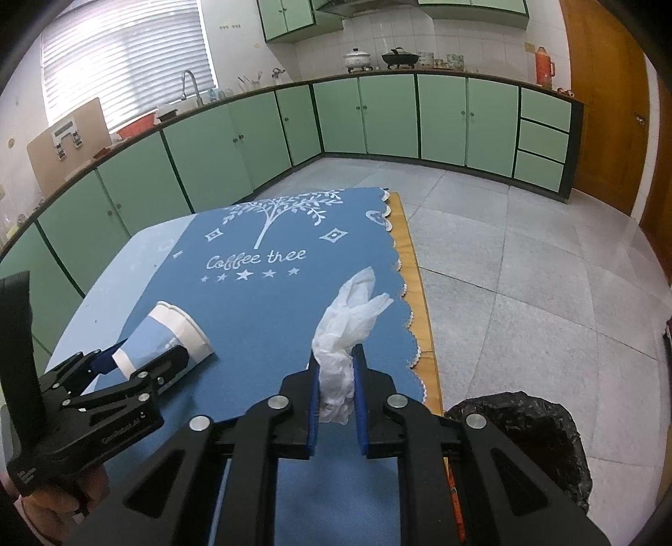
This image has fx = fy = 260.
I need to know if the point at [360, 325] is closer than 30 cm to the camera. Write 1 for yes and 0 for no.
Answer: 1
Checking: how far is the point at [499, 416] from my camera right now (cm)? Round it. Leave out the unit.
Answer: 30
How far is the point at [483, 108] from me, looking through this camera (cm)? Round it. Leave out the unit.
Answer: 118
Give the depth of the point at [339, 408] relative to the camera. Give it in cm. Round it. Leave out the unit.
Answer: 11
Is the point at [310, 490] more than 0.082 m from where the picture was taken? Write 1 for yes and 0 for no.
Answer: 1
